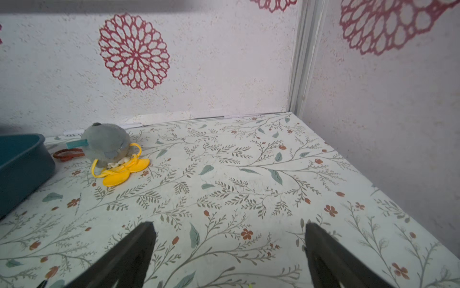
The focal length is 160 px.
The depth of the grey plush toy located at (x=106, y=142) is 0.294 m.
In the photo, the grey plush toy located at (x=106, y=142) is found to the left of the gripper.
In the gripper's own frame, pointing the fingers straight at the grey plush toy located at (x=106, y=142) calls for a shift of 0.224 m left and 0.045 m down.
